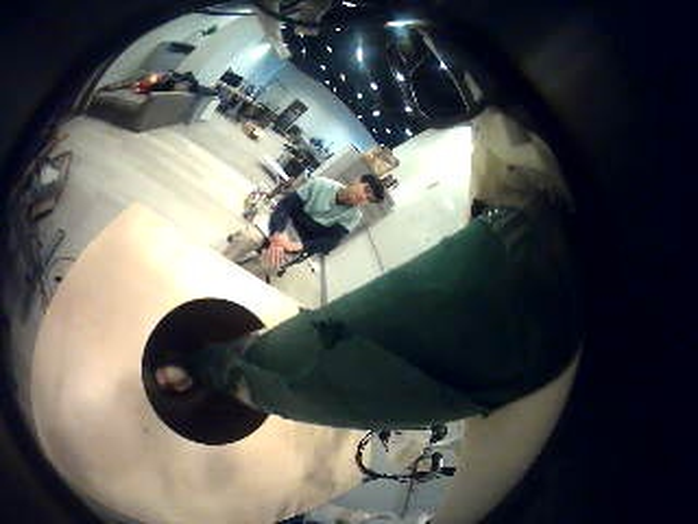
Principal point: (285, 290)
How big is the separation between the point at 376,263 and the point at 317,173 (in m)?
1.573

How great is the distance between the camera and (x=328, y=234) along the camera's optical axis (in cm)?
105.8

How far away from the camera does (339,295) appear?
6.177ft

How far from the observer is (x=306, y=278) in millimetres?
2028

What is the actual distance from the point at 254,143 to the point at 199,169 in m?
2.627

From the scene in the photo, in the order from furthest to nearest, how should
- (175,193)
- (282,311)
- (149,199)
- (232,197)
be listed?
(232,197), (175,193), (149,199), (282,311)

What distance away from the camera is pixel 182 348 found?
0.540 feet

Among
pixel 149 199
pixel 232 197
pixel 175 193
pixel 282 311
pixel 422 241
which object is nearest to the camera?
pixel 282 311

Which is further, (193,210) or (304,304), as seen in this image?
(304,304)

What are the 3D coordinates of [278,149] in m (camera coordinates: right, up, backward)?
(-0.269, 3.831, -3.535)

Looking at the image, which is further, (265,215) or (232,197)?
(232,197)

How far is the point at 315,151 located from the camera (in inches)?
118.09

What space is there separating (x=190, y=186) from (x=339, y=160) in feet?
5.998

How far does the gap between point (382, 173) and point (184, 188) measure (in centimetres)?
224.5

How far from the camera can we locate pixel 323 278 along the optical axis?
2.233m

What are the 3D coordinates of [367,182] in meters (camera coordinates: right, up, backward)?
(0.504, 0.690, -0.851)

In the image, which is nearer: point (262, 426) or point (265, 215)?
point (262, 426)

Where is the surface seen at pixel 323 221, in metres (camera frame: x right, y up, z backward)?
(0.248, 0.480, -1.064)

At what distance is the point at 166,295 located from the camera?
31.1 cm

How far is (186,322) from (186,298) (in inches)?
10.68

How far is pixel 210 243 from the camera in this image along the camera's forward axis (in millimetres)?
1291

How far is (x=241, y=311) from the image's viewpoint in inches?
4.75

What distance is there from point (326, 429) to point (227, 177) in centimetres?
259.0
